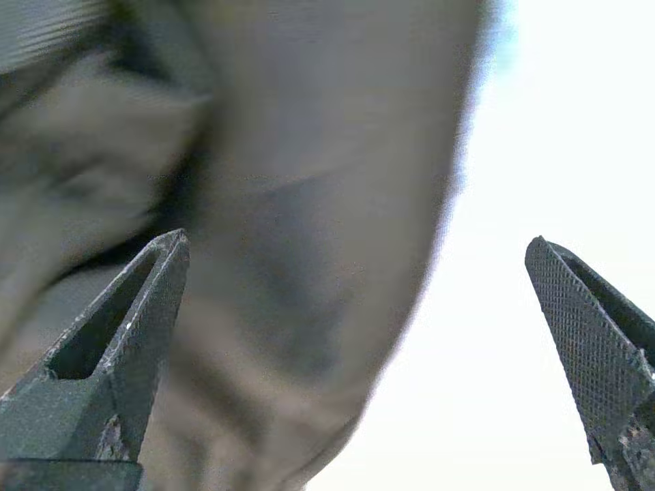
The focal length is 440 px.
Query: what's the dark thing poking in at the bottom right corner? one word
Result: gripper
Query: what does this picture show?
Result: a blurry close-up of draped brownish-grey fabric against a bright white background, with two dark gripper fingers at the lower edges.
Query: From the camera, how far is the point at column 144, row 193, in millimeters?
Result: About 182 millimeters
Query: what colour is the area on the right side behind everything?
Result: it's bright white.
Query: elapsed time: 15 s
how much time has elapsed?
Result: 15 seconds have elapsed.
